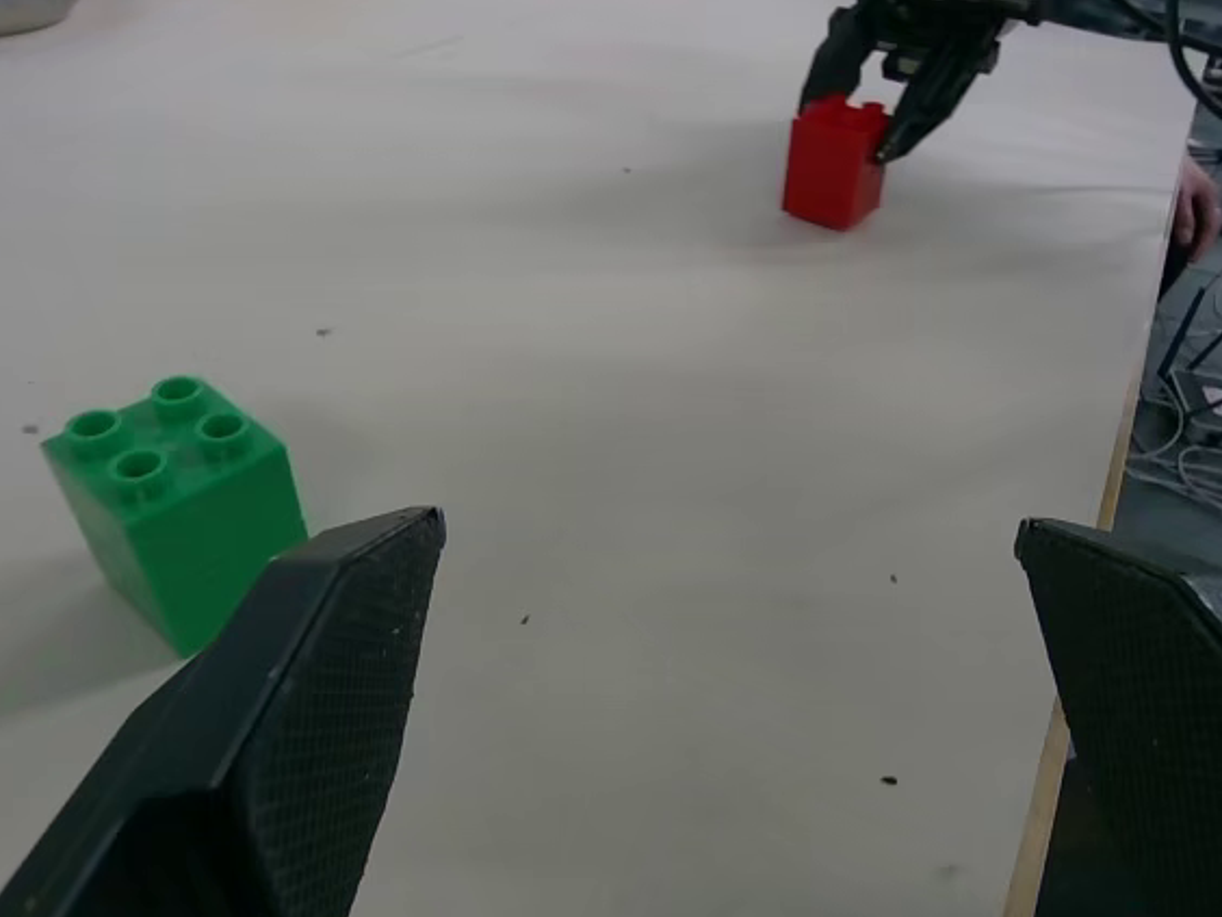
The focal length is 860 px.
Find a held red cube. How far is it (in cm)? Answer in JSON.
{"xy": [837, 163], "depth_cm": 33.3}
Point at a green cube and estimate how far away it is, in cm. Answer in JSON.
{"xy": [172, 504], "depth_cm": 15.0}
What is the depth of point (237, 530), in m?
0.16
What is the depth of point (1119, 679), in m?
0.08
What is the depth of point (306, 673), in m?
0.07
